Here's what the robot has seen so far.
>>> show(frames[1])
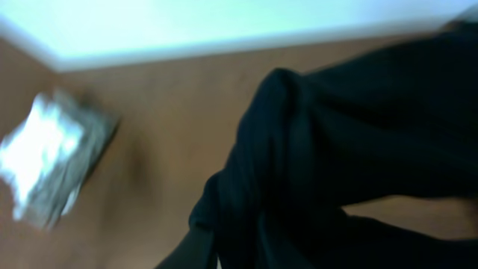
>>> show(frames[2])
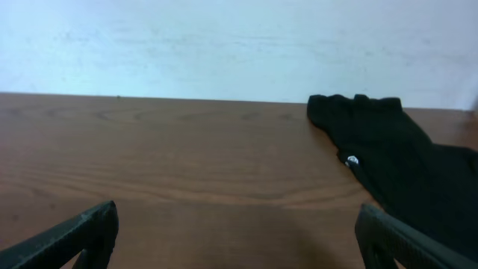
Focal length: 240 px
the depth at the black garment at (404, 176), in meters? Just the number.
0.354
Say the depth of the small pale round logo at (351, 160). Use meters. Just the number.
0.389
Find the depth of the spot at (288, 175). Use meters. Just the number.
0.377
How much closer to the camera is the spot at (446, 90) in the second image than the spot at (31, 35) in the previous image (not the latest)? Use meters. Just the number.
0.252
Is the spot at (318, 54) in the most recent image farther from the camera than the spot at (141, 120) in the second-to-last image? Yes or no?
No.
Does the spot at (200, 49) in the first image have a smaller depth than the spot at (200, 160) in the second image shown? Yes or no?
No.
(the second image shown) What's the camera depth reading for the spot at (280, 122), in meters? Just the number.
0.525
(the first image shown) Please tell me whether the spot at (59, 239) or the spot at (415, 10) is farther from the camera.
spot at (59, 239)
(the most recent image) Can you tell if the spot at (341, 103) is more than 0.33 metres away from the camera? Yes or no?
Yes.
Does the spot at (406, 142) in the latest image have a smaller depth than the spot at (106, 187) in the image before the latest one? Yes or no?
Yes.
